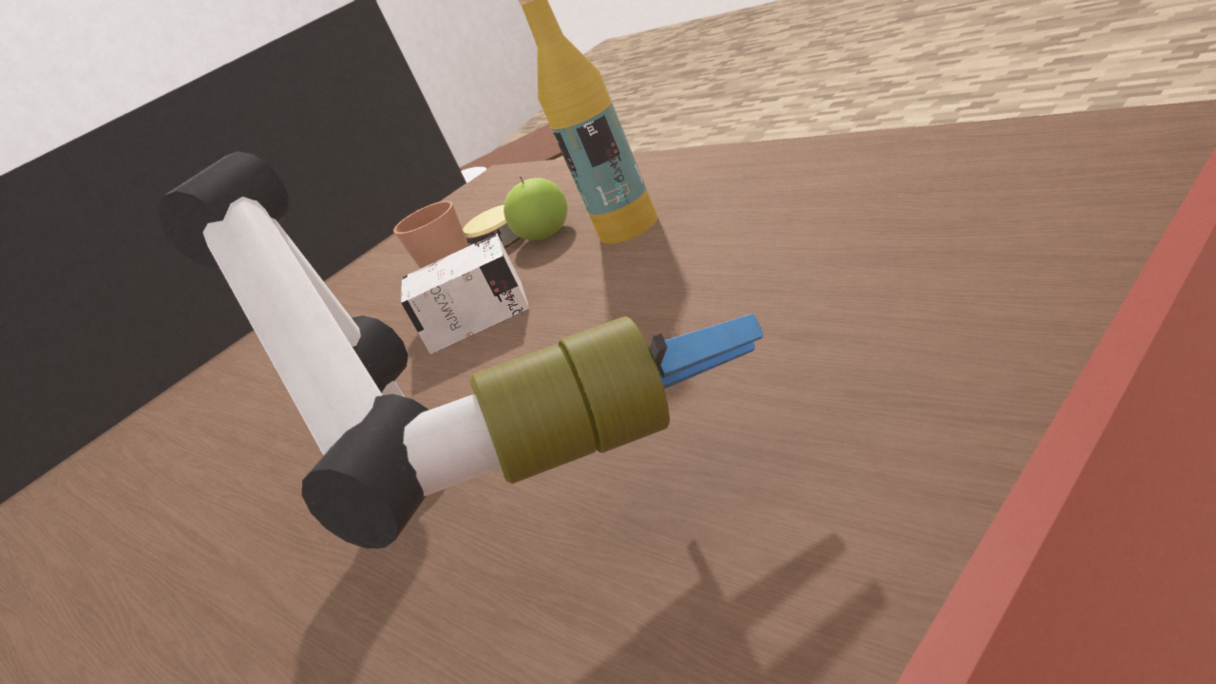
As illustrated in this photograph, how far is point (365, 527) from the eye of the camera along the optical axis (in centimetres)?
54.3

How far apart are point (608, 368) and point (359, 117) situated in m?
1.17

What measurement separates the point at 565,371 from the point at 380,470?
0.12m

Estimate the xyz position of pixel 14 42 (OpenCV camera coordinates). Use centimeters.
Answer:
(-219.6, -111.0, 337.9)

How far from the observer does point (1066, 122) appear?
89.7 centimetres

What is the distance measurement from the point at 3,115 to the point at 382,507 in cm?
360.9

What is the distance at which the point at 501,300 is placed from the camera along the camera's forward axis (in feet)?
3.31

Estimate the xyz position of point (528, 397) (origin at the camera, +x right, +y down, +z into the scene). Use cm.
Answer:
(-4.8, 3.3, 54.7)

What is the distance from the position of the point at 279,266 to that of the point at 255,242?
0.101ft

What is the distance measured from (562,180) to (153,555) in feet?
2.51

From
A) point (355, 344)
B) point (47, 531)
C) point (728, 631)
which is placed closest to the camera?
point (728, 631)

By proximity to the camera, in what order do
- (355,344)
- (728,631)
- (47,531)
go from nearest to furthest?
1. (728,631)
2. (355,344)
3. (47,531)

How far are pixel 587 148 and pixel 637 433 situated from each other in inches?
20.96

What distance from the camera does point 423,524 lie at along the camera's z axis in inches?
29.07

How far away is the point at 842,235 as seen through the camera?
88.0cm

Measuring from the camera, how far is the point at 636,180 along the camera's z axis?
41.85 inches

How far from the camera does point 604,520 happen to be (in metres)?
0.65

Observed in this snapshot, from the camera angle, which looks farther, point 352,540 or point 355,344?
point 355,344

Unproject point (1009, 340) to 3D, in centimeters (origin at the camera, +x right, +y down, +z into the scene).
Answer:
(28.4, -0.1, 64.7)

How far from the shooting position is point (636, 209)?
1067mm

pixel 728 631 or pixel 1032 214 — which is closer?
pixel 728 631

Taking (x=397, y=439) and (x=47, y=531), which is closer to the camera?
(x=397, y=439)

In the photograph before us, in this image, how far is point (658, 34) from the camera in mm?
6579
